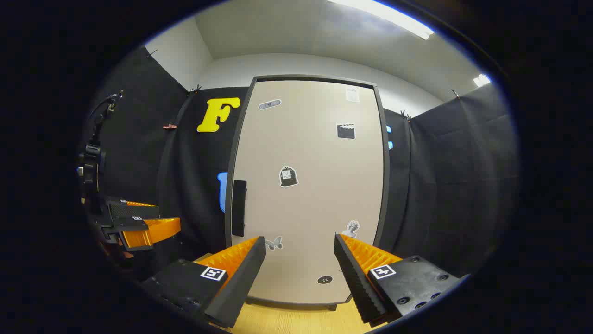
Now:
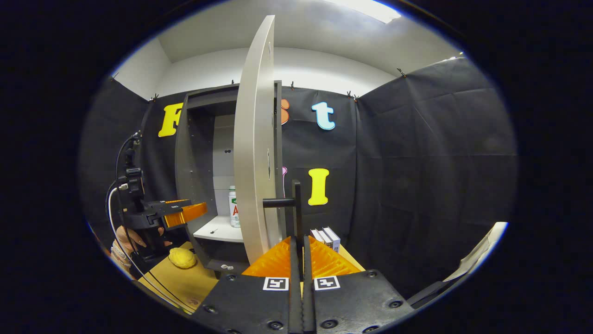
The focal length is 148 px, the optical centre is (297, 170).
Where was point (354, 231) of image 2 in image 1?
hidden
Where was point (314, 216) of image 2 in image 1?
hidden
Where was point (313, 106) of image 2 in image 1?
hidden
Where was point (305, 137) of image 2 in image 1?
hidden
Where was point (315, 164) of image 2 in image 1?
hidden
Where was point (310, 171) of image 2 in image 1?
hidden
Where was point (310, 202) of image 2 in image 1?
hidden
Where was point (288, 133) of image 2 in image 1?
hidden
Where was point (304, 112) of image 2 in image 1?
hidden
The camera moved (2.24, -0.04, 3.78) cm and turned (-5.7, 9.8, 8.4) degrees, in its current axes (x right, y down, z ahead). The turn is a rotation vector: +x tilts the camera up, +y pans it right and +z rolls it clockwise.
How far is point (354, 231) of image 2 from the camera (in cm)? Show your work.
In image 1: hidden, so can't triangulate
Depth by eye ≈ 112.2 cm
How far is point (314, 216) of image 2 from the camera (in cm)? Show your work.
In image 1: hidden, so can't triangulate
Depth by eye ≈ 108.2 cm
